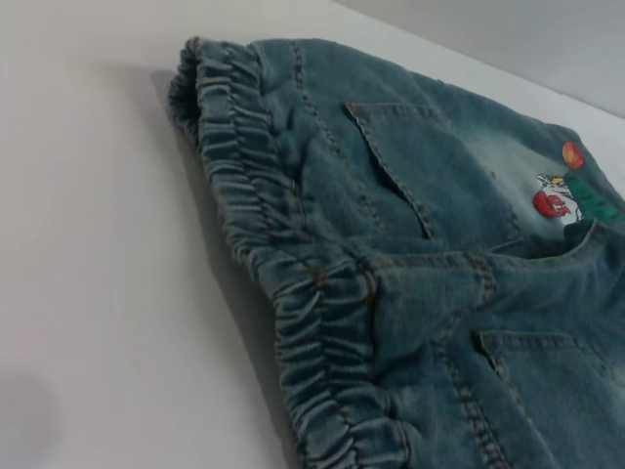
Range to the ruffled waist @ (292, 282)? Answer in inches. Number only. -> 10.7
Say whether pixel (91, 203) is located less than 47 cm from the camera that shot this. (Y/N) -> Y
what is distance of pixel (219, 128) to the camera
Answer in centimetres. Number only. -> 30.8
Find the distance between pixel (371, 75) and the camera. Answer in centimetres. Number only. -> 46.3
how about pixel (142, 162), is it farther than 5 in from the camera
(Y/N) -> Y
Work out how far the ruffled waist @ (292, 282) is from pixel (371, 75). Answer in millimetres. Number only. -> 248
